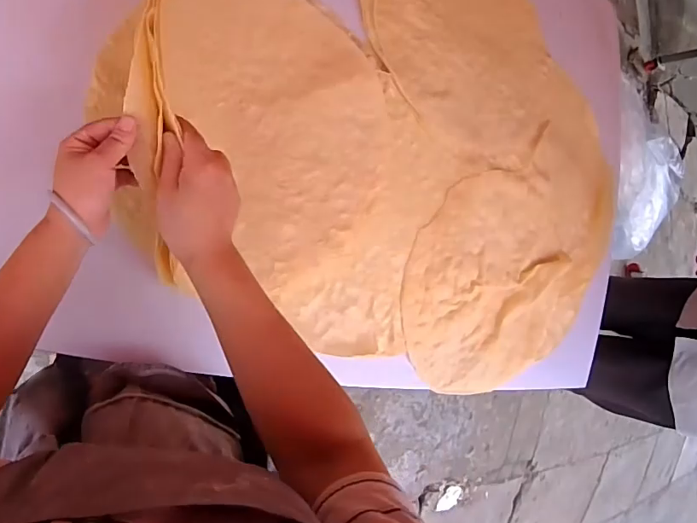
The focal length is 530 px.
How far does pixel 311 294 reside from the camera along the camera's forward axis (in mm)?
638

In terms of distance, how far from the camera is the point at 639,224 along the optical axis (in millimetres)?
1452

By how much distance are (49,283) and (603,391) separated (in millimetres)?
1495

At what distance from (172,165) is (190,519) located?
0.936ft

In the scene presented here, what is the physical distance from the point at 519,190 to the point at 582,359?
39.4 cm

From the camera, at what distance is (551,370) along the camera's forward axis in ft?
2.987

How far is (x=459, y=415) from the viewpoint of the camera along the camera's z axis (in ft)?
5.949

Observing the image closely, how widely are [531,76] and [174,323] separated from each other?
2.243ft

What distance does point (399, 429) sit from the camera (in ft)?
5.591

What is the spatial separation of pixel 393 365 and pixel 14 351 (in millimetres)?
500

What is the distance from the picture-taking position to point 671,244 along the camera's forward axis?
2524 mm

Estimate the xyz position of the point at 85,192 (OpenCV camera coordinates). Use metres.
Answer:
(-0.206, -0.054, 0.376)

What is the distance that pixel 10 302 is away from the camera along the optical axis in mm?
330

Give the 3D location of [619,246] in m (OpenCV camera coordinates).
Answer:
(0.844, -0.025, 1.451)

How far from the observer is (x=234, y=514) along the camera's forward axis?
274 mm

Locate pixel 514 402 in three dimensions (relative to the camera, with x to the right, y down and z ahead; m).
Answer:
(0.686, 0.546, 1.972)

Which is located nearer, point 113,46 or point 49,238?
point 49,238

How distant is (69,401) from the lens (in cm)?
46.6

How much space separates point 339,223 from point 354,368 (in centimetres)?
18.9
